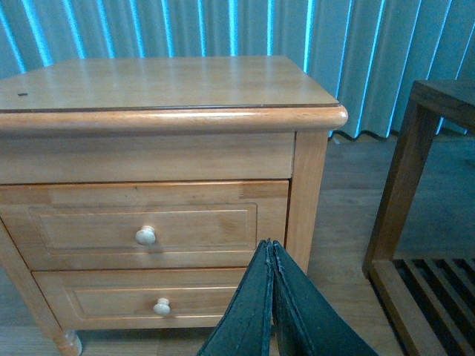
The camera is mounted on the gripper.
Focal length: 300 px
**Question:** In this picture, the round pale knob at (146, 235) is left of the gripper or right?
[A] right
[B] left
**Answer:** B

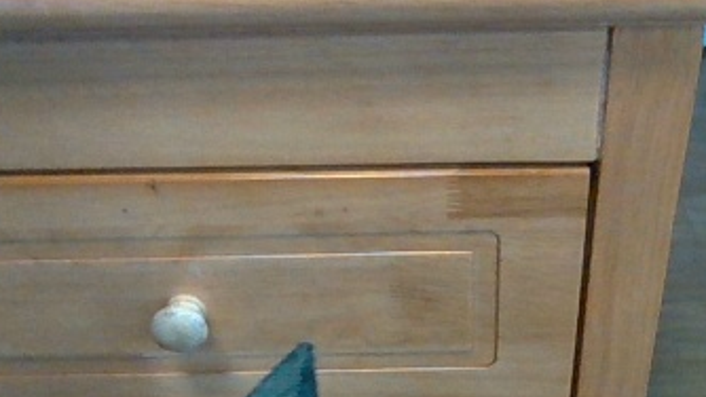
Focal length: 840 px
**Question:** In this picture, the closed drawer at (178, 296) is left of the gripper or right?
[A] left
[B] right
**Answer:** A

